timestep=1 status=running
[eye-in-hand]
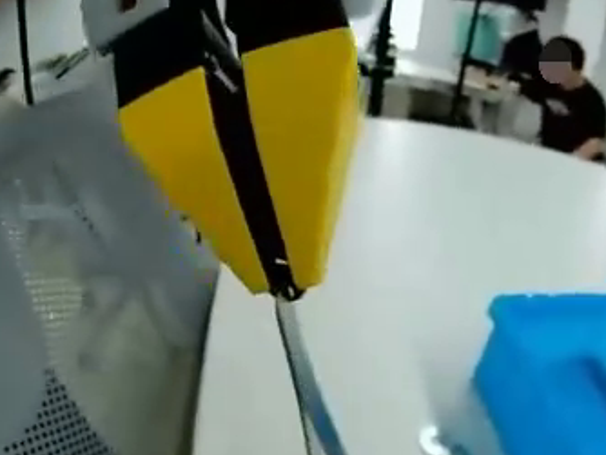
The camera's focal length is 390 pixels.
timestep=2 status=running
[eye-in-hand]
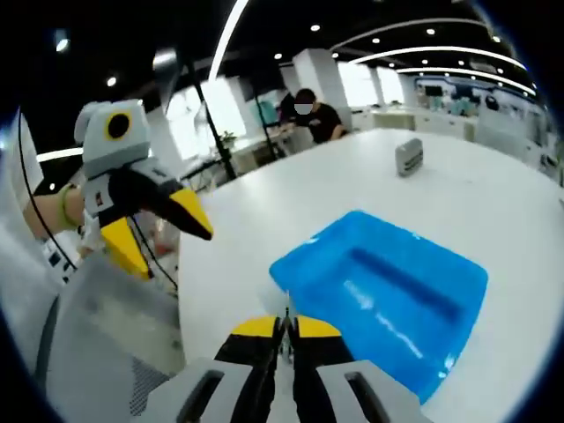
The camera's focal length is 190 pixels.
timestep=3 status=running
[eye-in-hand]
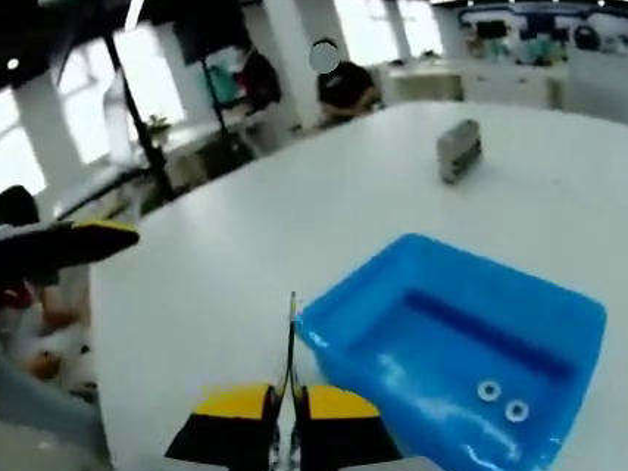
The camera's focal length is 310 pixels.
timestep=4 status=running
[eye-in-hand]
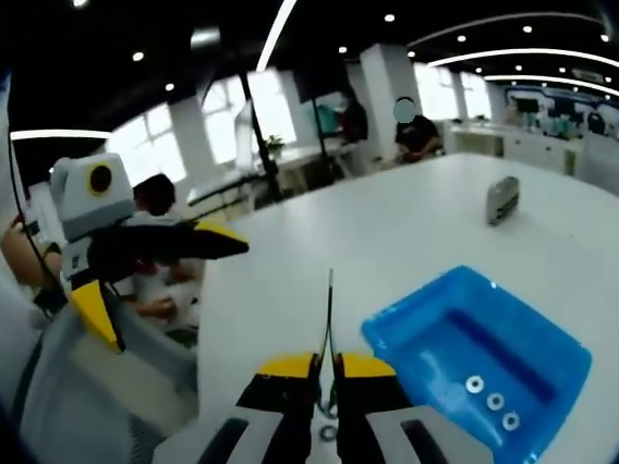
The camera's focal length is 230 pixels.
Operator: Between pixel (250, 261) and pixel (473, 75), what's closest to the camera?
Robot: pixel (250, 261)
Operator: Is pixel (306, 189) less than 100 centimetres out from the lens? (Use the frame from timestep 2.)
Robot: yep
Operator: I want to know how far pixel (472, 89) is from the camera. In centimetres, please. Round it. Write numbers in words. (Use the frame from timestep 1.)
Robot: one hundred eighty-six centimetres
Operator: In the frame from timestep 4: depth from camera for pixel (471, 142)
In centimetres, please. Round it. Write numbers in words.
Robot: two hundred twenty-one centimetres
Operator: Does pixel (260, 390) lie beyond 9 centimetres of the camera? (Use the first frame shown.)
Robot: yep
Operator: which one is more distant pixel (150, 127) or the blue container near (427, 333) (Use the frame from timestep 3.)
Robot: pixel (150, 127)
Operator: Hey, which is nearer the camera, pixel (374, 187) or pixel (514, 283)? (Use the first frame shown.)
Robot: pixel (514, 283)
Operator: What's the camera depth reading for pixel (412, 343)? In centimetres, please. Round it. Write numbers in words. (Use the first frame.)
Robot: twenty-one centimetres
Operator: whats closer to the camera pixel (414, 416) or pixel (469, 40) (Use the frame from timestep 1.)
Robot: pixel (414, 416)
